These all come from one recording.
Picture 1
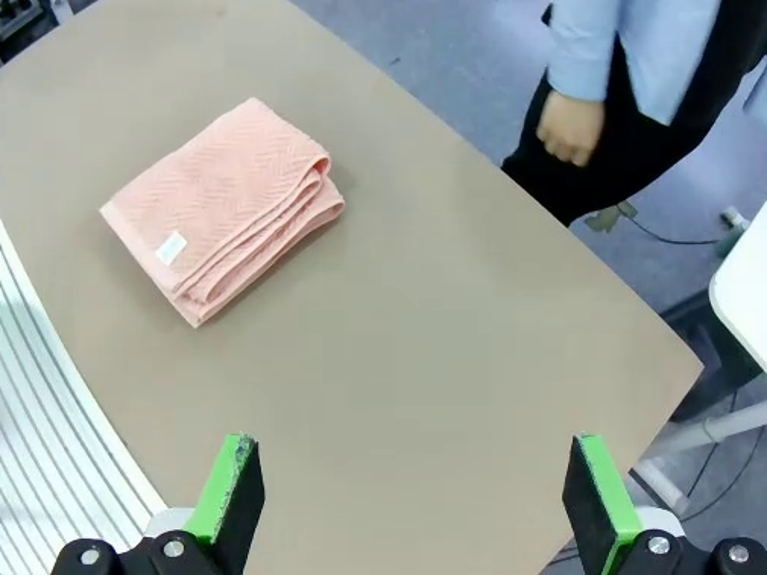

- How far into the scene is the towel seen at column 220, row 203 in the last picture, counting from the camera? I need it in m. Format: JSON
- {"estimate_m": 0.634}
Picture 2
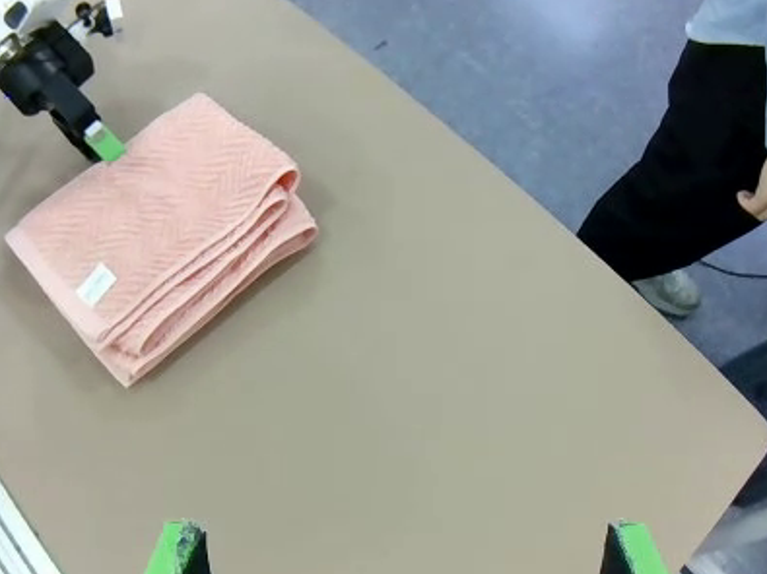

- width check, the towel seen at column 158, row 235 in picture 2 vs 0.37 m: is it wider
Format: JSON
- {"estimate": false}
